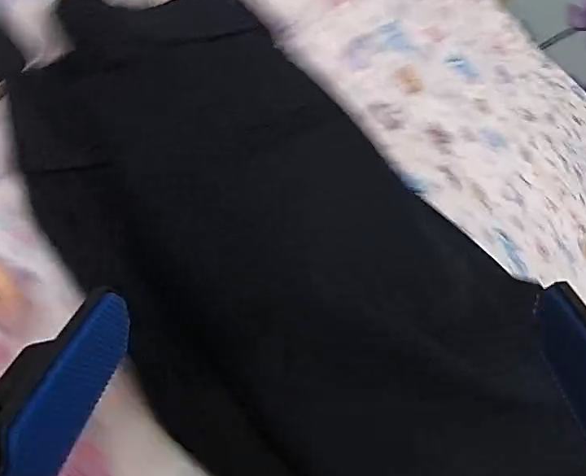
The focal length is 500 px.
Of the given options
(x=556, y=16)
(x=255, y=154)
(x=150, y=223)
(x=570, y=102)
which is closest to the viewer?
(x=150, y=223)

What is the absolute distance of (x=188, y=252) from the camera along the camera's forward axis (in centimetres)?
17.9

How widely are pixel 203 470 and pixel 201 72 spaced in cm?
17.6

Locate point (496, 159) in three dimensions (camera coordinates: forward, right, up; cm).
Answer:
(50.4, 21.9, 8.0)

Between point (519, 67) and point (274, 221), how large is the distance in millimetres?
840

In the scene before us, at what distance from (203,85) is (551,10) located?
215.5 centimetres

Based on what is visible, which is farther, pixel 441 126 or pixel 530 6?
pixel 530 6

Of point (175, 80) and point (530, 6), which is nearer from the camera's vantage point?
point (175, 80)

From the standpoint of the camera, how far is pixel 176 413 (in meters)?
0.158

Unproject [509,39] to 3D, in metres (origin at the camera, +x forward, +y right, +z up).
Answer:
(0.923, 0.458, 0.409)

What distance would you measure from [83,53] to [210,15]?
0.093 m

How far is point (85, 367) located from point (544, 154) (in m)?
0.703

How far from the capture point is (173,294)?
0.173 meters

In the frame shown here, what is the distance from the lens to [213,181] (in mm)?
204

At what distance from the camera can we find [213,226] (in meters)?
0.192

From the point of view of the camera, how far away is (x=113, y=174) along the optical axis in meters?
0.177

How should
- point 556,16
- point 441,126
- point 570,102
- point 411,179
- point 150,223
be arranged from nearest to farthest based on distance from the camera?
point 150,223, point 411,179, point 441,126, point 570,102, point 556,16

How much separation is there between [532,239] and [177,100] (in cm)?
38.9

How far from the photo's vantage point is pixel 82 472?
5.16 inches

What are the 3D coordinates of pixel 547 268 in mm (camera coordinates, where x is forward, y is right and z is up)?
(447, 247, -38)

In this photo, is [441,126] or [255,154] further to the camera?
[441,126]

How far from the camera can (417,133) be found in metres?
0.428

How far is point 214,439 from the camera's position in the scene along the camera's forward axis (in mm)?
161
